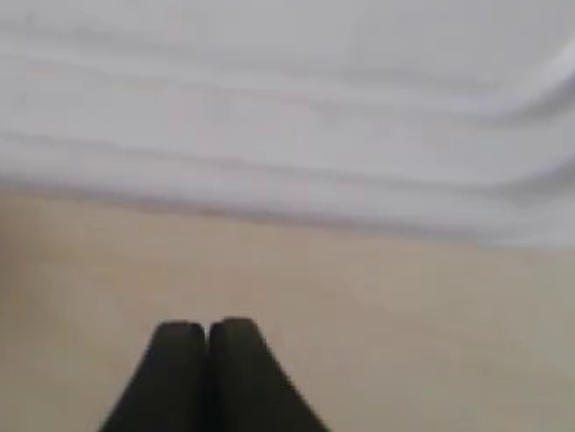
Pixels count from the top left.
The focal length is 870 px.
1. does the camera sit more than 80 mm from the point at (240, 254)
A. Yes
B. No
A. Yes
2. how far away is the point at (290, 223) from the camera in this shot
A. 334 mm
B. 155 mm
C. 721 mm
B. 155 mm
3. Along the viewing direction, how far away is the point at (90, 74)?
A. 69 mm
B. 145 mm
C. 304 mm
B. 145 mm
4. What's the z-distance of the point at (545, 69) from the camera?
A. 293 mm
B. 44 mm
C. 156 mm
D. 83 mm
C. 156 mm
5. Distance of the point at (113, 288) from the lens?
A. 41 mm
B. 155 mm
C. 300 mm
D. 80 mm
B. 155 mm
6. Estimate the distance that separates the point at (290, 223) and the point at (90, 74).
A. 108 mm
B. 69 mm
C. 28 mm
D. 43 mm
D. 43 mm
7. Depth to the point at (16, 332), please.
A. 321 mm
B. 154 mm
B. 154 mm
